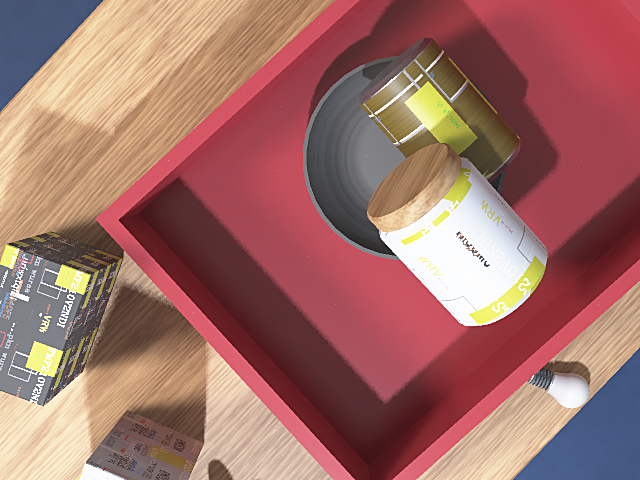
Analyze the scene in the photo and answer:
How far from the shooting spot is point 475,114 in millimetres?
1118

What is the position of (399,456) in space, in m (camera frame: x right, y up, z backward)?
(0.061, -0.167, -1.169)

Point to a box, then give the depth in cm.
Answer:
(50,312), 106.2 cm

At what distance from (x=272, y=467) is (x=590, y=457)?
879 mm

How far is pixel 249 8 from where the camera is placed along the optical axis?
3.996 feet

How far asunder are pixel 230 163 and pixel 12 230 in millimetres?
185

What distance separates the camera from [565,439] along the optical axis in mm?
2015

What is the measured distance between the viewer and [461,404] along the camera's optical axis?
1.16 metres

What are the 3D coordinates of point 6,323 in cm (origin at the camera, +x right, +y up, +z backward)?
(-21.9, -5.8, -106.2)

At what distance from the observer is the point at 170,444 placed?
1183mm

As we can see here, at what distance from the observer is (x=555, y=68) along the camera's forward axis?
47.87 inches

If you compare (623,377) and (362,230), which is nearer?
(362,230)

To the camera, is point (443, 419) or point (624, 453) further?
point (624, 453)

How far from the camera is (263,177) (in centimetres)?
122.3

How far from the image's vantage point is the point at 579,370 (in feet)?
4.04

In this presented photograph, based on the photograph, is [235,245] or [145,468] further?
[235,245]

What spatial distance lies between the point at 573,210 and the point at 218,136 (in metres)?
0.29

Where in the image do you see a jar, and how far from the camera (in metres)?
[458,235], 1.053 metres

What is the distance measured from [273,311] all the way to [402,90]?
9.01 inches
